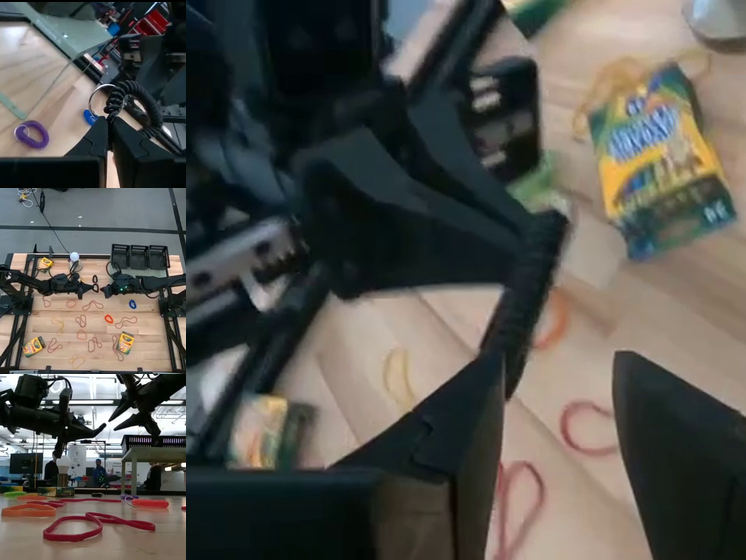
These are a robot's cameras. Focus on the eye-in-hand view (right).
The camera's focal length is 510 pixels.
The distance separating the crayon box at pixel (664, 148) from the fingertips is 24.8cm.
